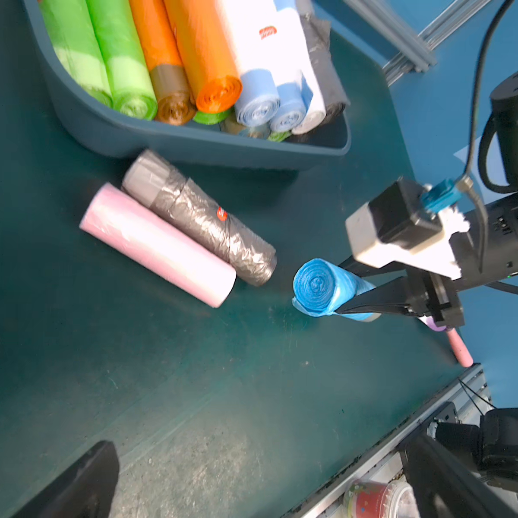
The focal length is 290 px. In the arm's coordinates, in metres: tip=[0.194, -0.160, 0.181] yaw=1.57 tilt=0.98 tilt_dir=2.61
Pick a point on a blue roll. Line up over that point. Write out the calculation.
Blue roll: pixel (317, 285)
Spot straight below the gripper: (127, 410)
Offset right in the image ≈ 0.129 m
Offset up in the image ≈ 0.096 m
Image right, in the arm's axes = (cos(yaw), sin(yaw)) = (cos(1.57), sin(1.57)) = (0.001, 1.000)
Image up, in the arm's axes = (-sin(yaw), cos(yaw)) = (-1.000, 0.001)
Move = offset right · image right + offset up · image up = 0.129 · (0.001, 1.000) + 0.096 · (-1.000, 0.001) = (-0.096, 0.129) m
New position = tip + move = (0.194, -0.160) + (-0.096, 0.129) = (0.098, -0.031) m
Length of the move = √((-0.096)² + 0.129²) = 0.161 m
Lined up before moving (within 0.02 m)? 0.161 ≥ 0.02, so no
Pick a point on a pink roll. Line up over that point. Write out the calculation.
Pink roll: pixel (157, 244)
Spot straight below the gripper: (127, 410)
Offset right in the image ≈ -0.003 m
Offset up in the image ≈ 0.115 m
Image right, in the arm's axes = (cos(yaw), sin(yaw)) = (cos(1.57), sin(1.57)) = (0.001, 1.000)
Image up, in the arm's axes = (-sin(yaw), cos(yaw)) = (-1.000, 0.001)
Move = offset right · image right + offset up · image up = -0.003 · (0.001, 1.000) + 0.115 · (-1.000, 0.001) = (-0.115, -0.003) m
New position = tip + move = (0.194, -0.160) + (-0.115, -0.003) = (0.079, -0.163) m
Length of the move = √((-0.115)² + (-0.003)²) = 0.115 m
Lined up before moving (within 0.02 m)? 0.115 ≥ 0.02, so no
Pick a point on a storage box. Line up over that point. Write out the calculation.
Storage box: pixel (165, 139)
Spot straight below the gripper: (127, 410)
Offset right in the image ≈ -0.012 m (measured parallel to the ground, though from here the point appears right of the landing spot)
Offset up in the image ≈ 0.191 m
Image right, in the arm's axes = (cos(yaw), sin(yaw)) = (cos(1.57), sin(1.57)) = (0.001, 1.000)
Image up, in the arm's axes = (-sin(yaw), cos(yaw)) = (-1.000, 0.001)
Move = offset right · image right + offset up · image up = -0.012 · (0.001, 1.000) + 0.191 · (-1.000, 0.001) = (-0.191, -0.012) m
New position = tip + move = (0.194, -0.160) + (-0.191, -0.012) = (0.003, -0.172) m
Length of the move = √((-0.191)² + (-0.012)²) = 0.191 m
Lined up before moving (within 0.02 m)? 0.191 ≥ 0.02, so no
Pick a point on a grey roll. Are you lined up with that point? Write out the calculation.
Grey roll: pixel (202, 219)
Spot straight below the gripper: (127, 410)
Offset right in the image ≈ 0.032 m
Offset up in the image ≈ 0.146 m
Image right, in the arm's axes = (cos(yaw), sin(yaw)) = (cos(1.57), sin(1.57)) = (0.001, 1.000)
Image up, in the arm's axes = (-sin(yaw), cos(yaw)) = (-1.000, 0.001)
Move = offset right · image right + offset up · image up = 0.032 · (0.001, 1.000) + 0.146 · (-1.000, 0.001) = (-0.146, 0.032) m
New position = tip + move = (0.194, -0.160) + (-0.146, 0.032) = (0.048, -0.128) m
Length of the move = √((-0.146)² + 0.032²) = 0.149 m
Lined up (within 0.02 m)? 0.149 ≥ 0.02, so no
